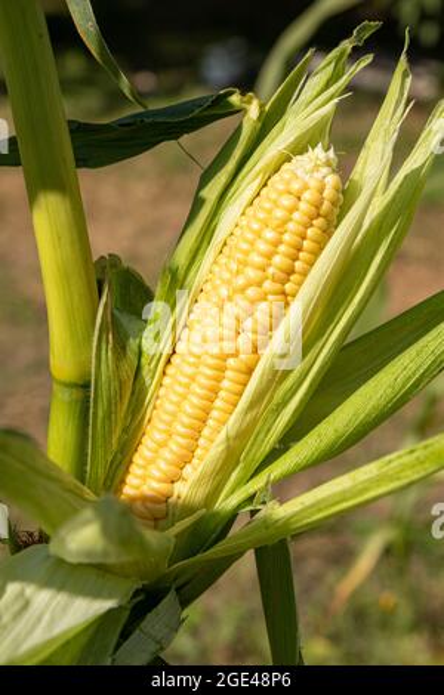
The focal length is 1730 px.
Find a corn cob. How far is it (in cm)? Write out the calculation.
Position in the image: (250, 302)
Edge pixels: (135, 512), (324, 151)
Size in pixels = √((324 − 135)² + (512 − 151)²) = 407 px
Physical size ≈ 17.5 cm
Distance = focal length × physical size / size in pixels = 1730 × 17.5 / 407 = 74.4 cm
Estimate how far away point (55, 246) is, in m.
0.696
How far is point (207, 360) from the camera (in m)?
0.740
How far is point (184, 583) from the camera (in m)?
0.730
